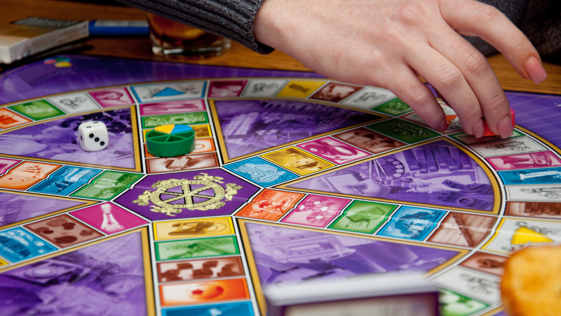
The surface at column 175, row 237 — depth (centimetres)? Tell me briefly.
It's roughly 31.1 cm from the lens.
Checking: how far is the amber drink in glass from my camera right now (centimetres)? Tell me briefly.
Around 56.4 cm.
Looking at this photo, what's the depth of the green playing piece at column 170, row 143 (centimetres)? Tell me briefly.
Its depth is about 38.8 cm.
Estimate, in the real 3D scene, the distance from the green playing piece at column 170, row 143 to the amber drink in glass at column 183, row 39. Use centimetres. Tell me briefly.
The distance is about 19.7 cm.
What depth would a depth sensor at the camera report for the surface at column 103, row 83 (centimetres)? Tell me briefly.
50.5 cm from the camera.
how far apart the surface at column 103, row 83 and the surface at column 483, row 125
Use centimetres. Tell me briefly.
Close to 27.3 cm.
